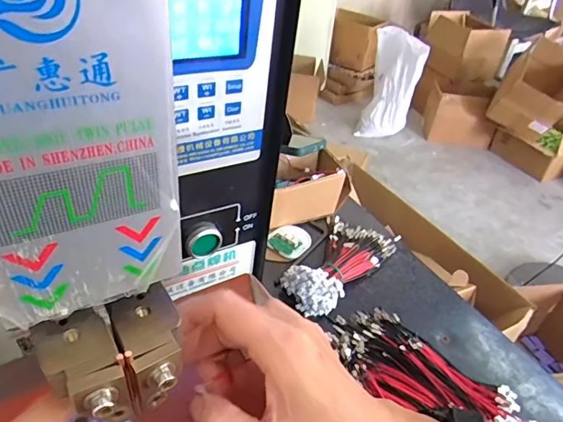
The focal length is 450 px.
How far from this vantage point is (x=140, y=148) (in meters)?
0.15

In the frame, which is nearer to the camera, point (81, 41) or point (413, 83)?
point (81, 41)

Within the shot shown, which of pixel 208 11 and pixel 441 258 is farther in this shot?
pixel 441 258

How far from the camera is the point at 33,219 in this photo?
5.64 inches

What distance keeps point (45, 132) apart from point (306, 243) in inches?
18.40

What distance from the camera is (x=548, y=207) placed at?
241.2 cm

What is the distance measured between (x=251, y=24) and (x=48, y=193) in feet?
0.61

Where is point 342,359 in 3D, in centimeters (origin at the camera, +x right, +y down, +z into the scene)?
(6.1, 14.7, 43.3)

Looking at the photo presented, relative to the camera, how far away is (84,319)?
0.627 ft

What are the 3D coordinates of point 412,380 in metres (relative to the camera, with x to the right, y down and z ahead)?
(0.128, 0.165, 0.425)

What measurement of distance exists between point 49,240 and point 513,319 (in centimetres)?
112.8

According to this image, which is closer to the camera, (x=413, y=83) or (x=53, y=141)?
(x=53, y=141)

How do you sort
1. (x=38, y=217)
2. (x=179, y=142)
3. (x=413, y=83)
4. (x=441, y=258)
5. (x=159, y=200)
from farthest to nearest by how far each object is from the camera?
(x=413, y=83), (x=441, y=258), (x=179, y=142), (x=159, y=200), (x=38, y=217)

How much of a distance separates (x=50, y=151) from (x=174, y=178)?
0.04m

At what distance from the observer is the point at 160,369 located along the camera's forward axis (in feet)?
0.61

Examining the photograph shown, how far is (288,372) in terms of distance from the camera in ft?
0.68

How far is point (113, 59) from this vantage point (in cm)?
13.0

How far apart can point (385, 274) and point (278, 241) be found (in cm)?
14.3

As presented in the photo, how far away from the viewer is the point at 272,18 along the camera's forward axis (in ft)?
0.94

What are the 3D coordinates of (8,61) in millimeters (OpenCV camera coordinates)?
(-68, -37, 117)

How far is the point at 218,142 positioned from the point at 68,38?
0.20 meters

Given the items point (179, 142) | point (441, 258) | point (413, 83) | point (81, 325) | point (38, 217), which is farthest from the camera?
point (413, 83)

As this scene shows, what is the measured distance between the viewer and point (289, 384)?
0.676ft
